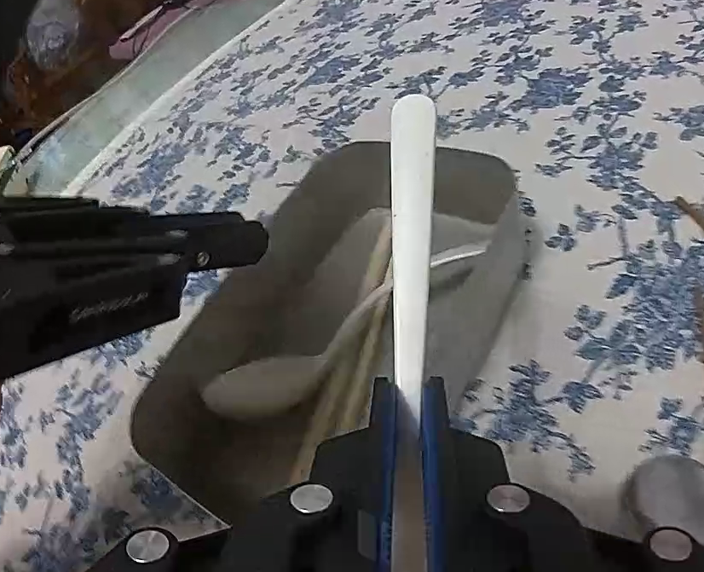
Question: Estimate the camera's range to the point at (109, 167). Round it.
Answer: 0.55 m.

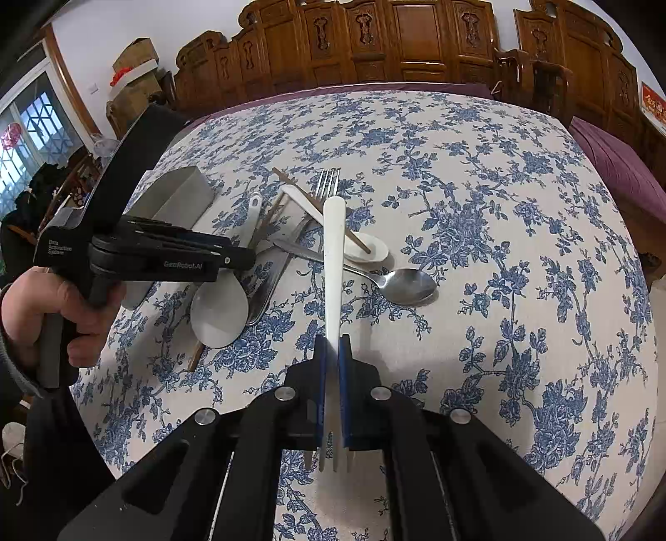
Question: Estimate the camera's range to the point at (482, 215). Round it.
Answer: 0.20 m.

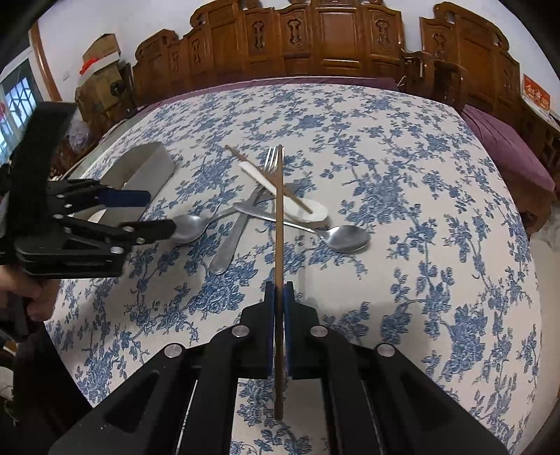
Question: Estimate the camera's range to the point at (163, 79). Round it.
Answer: 1.20 m.

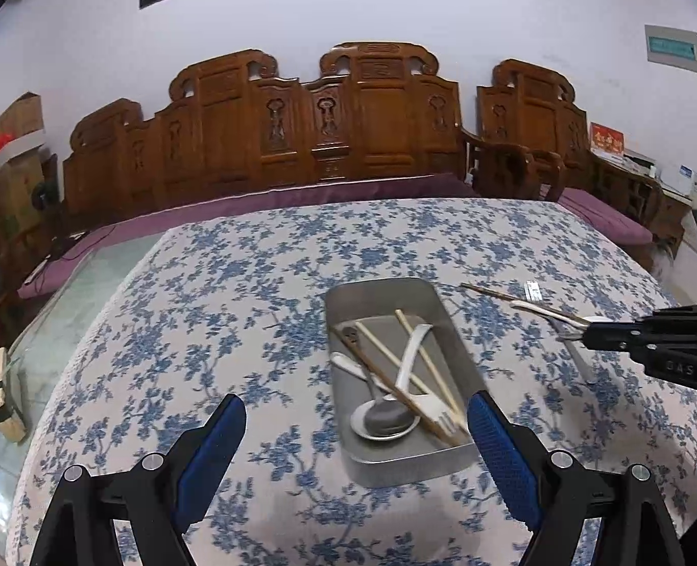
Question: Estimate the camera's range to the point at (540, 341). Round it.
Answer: 0.33 m.

